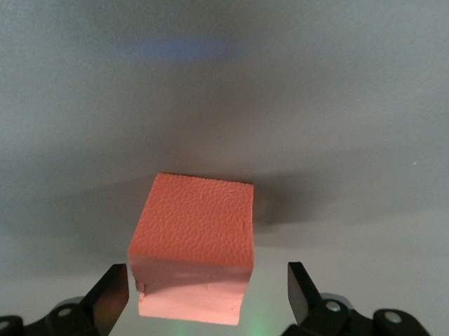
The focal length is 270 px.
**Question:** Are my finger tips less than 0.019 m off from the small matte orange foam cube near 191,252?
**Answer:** no

